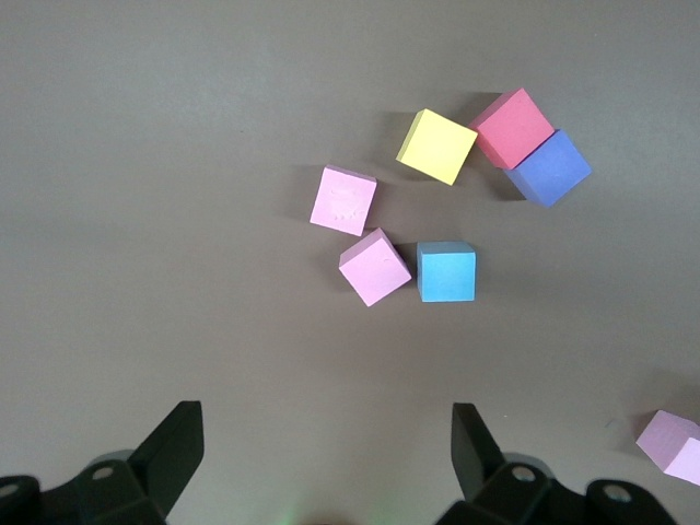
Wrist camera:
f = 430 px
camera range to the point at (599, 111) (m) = 0.497
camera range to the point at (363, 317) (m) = 0.574
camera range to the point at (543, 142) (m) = 0.456
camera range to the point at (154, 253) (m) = 0.549
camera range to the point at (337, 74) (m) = 0.487
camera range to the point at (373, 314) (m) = 0.572
